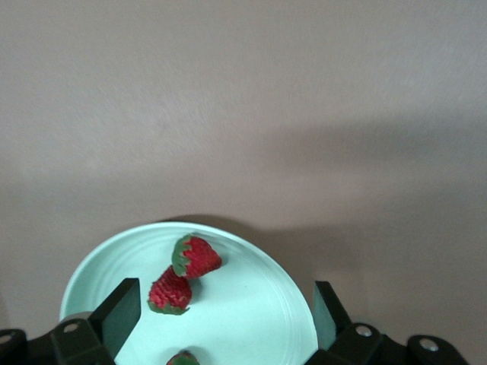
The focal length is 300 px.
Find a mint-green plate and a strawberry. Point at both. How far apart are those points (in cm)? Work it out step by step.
Mint-green plate: pixel (247, 317), depth: about 23.4 cm
Strawberry: pixel (195, 258), depth: about 20.6 cm
Difference in the image plane: about 6.5 cm
Depth difference = 23.4 - 20.6 = 2.8 cm
Straight-line distance = sqrt(difference in the image plane^2 + depth difference^2) = sqrt(6.5^2 + 2.8^2) = 7.1 cm
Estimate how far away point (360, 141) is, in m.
0.21
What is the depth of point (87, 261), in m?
0.22
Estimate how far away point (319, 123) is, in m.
0.21
